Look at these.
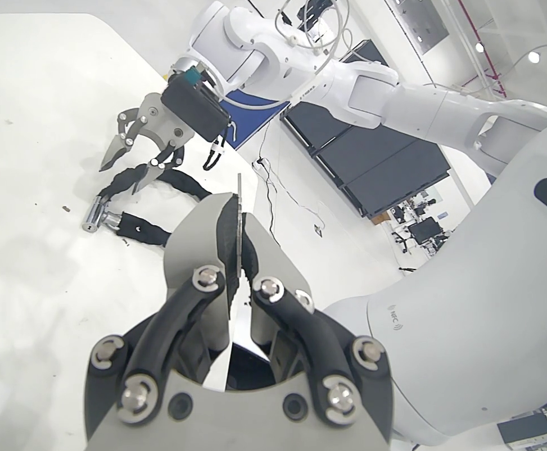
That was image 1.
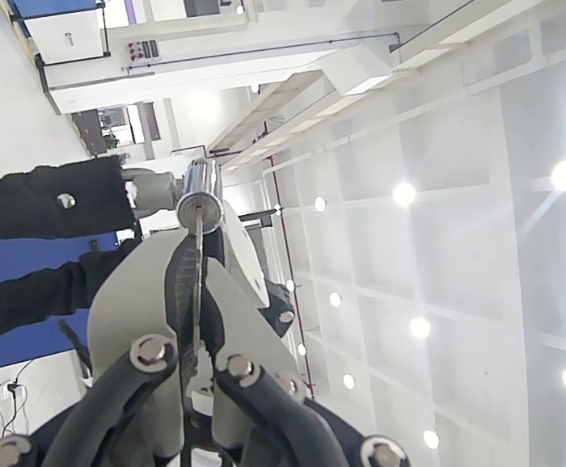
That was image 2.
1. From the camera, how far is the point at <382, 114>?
4.35 metres
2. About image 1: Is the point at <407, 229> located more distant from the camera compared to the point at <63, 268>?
Yes
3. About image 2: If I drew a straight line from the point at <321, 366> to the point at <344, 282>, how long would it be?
1.59 metres
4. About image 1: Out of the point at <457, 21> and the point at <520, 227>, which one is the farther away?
The point at <457, 21>
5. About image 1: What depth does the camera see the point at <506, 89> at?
5.32 metres
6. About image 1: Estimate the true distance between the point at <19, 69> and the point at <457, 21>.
6.64 metres
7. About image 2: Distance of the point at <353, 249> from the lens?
4.94 metres
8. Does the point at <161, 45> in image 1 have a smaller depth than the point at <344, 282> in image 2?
Yes
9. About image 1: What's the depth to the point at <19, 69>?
0.34 metres
